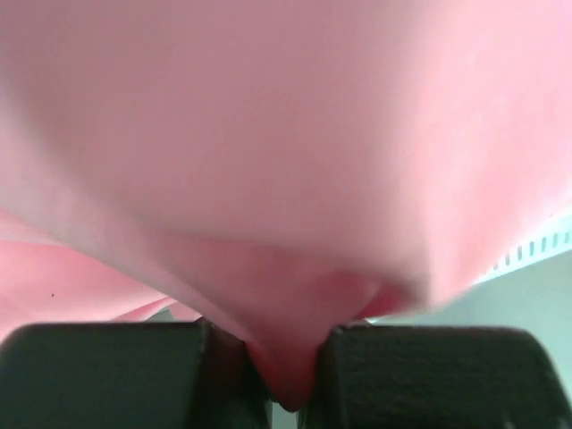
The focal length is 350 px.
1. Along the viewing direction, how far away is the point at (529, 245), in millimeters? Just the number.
290
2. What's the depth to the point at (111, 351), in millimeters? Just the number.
34
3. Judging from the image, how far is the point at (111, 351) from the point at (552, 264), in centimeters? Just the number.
37.4
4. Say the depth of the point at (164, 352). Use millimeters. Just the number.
34
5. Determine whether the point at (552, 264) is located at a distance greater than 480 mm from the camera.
No
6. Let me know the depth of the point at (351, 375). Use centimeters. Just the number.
3.3
